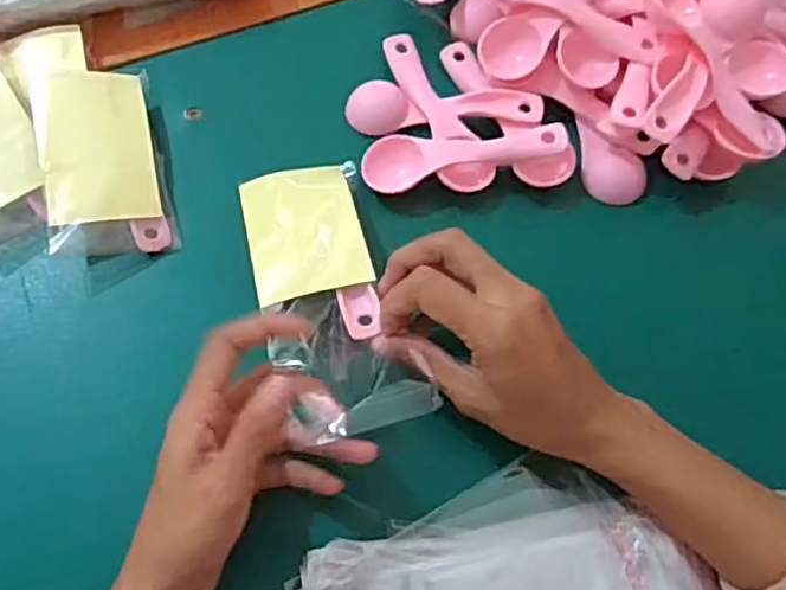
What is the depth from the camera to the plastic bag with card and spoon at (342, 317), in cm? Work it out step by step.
Edges: (274, 172), (375, 431)
Actual span across the view ≈ 14.2 cm
Apparent span = √((375 - 274)² + (431 - 172)²) = 278 px
Focal length ≈ 730 px
Depth = focal length · actual span / apparent span = 730 · 14.2 / 278 = 37.3 cm
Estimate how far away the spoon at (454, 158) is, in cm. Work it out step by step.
Edges: (359, 170), (574, 153)
Actual span across the view ≈ 12.3 cm
Apparent span = √((574 - 359)² + (170 - 153)²) = 216 px
Depth = focal length · actual span / apparent span = 730 · 12.3 / 216 = 41.6 cm
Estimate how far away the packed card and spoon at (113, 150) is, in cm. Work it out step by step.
Edges: (90, 70), (112, 252)
Actual span across the view ≈ 10.6 cm
Apparent span = √((112 - 90)² + (252 - 70)²) = 183 px
Depth = focal length · actual span / apparent span = 730 · 10.6 / 183 = 42.3 cm
